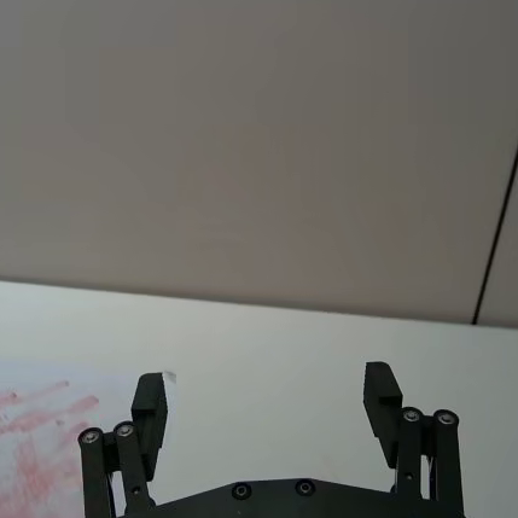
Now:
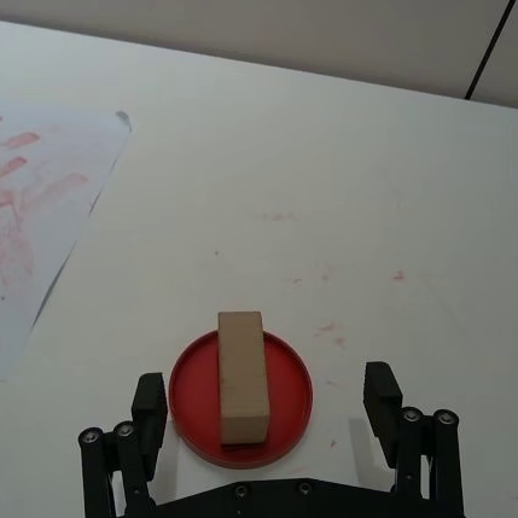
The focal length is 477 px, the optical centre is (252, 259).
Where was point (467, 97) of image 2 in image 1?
[474, 322]
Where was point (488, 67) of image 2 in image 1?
[485, 298]
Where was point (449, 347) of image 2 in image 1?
out of view
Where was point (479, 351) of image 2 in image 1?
out of view
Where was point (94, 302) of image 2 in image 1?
out of view
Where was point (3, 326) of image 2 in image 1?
out of view
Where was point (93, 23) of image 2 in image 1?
[142, 284]
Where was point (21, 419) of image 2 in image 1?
out of view
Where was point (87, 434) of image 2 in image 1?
on the gripper
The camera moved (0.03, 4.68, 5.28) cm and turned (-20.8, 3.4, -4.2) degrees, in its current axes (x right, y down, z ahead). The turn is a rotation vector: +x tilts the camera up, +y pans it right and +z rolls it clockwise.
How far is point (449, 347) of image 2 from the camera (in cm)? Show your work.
Same point in image 1: out of view, so can't triangulate
Estimated depth: about 24.1 cm
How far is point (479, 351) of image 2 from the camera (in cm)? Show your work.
Same point in image 1: out of view, so can't triangulate
Estimated depth: about 24.1 cm
